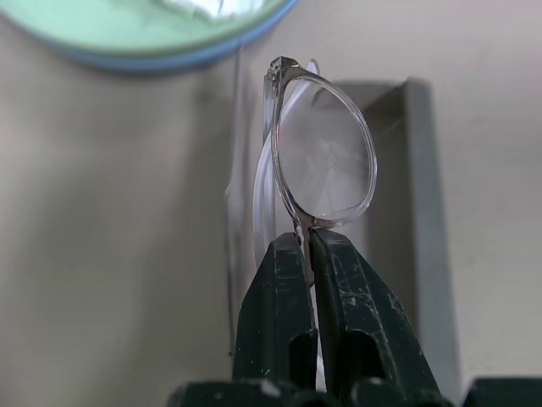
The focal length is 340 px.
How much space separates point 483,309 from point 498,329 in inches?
0.44

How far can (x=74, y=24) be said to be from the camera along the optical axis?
0.18 metres

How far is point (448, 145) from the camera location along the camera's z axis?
174 millimetres

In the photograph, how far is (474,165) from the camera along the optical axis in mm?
173

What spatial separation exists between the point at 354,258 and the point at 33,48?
220mm

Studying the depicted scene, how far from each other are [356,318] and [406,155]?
11.4 cm

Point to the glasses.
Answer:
(321, 162)

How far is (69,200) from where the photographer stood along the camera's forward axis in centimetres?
17.2

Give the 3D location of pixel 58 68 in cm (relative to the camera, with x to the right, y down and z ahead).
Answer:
(-12.2, -7.9, 18.9)

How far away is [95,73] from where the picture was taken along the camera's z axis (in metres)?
0.19

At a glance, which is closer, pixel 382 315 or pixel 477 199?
pixel 382 315

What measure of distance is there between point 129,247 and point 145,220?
15 millimetres

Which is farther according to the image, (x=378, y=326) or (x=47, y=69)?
(x=47, y=69)

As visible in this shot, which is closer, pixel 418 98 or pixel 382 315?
pixel 382 315

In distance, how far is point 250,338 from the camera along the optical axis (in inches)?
2.42

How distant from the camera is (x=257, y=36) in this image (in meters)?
0.19

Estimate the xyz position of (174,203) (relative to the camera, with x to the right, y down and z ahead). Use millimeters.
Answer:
(-50, -1, 172)

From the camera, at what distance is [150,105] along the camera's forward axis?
0.18 m
